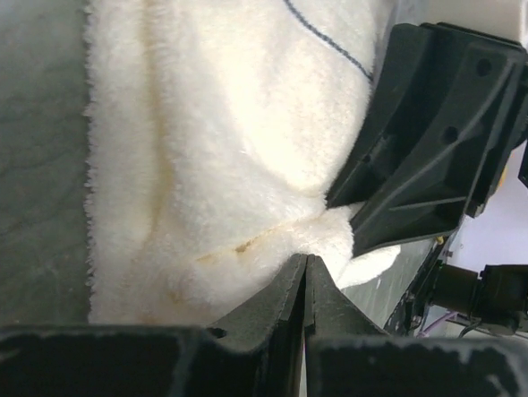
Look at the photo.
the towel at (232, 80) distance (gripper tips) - 7.1 cm
